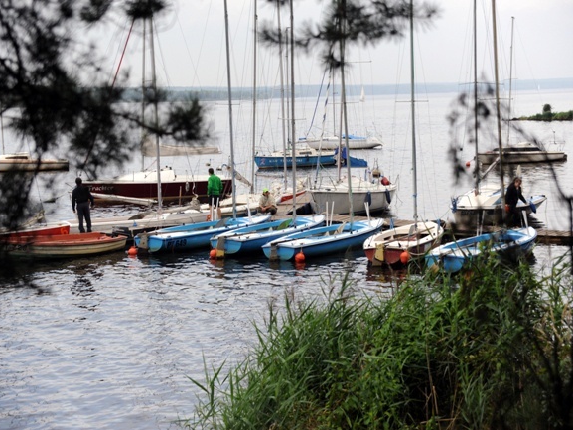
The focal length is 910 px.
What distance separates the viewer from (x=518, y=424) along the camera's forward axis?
7.14 m

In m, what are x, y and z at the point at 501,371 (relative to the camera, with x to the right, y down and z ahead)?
(1.94, 1.41, 8.21)

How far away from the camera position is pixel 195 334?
16.8m

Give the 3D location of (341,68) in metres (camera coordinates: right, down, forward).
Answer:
(0.47, -1.26, 7.85)

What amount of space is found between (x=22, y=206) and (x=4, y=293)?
13159 millimetres

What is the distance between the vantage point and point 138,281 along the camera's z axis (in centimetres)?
2232

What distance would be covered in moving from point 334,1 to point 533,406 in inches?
143

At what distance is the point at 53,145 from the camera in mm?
7807

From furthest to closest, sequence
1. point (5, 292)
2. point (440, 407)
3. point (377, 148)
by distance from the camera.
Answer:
point (377, 148)
point (5, 292)
point (440, 407)

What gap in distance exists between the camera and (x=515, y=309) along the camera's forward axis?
7.08 meters

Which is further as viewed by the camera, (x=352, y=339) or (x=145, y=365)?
(x=145, y=365)

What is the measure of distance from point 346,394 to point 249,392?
0.98 meters

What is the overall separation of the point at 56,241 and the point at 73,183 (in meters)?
25.9

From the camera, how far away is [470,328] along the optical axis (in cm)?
900

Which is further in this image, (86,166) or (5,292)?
(5,292)

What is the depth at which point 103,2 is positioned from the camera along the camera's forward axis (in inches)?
311

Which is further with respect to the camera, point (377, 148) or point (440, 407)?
point (377, 148)

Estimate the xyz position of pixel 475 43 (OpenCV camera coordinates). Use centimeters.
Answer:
(502, -457, 2426)

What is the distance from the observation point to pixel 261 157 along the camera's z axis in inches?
2217

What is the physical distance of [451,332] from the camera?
912 centimetres

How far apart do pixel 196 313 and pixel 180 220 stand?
34.1 ft

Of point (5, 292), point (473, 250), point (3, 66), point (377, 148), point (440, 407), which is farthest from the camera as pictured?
point (377, 148)

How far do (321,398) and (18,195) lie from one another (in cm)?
374
